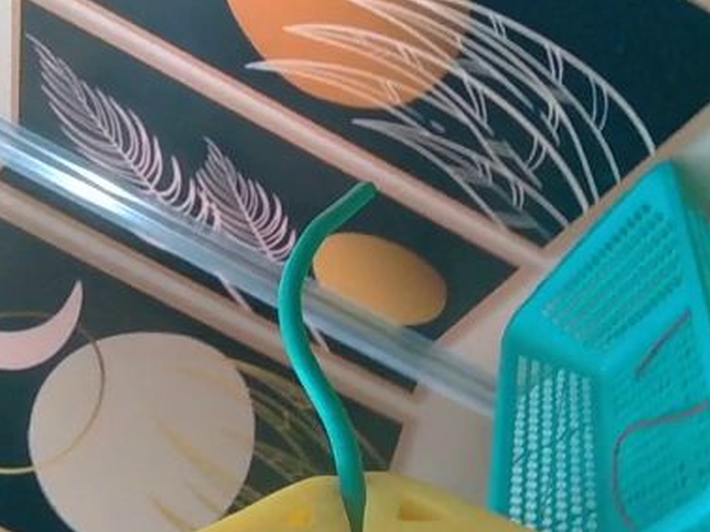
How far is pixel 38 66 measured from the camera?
83.0 cm

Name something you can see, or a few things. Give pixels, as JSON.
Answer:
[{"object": "green cable", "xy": [293, 318]}]

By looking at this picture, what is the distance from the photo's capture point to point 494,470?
2.173 feet

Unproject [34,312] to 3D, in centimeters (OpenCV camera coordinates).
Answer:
(-37.6, 5.5, 86.2)

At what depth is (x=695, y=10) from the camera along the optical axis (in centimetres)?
55.0

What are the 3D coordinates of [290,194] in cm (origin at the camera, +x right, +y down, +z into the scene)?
(-7.6, -8.3, 86.2)

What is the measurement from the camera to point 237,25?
27.37 inches

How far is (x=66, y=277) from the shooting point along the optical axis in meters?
0.897

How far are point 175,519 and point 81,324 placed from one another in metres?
0.253

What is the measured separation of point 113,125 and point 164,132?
0.069m

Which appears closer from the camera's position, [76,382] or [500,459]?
[500,459]

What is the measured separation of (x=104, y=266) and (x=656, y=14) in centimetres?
67.9

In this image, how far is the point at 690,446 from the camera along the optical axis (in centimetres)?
60.3

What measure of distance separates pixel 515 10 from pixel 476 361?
53.0cm

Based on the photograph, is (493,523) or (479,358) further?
(479,358)

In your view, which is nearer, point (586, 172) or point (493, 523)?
point (493, 523)

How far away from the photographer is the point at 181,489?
0.832 metres

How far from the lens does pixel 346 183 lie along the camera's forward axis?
817mm
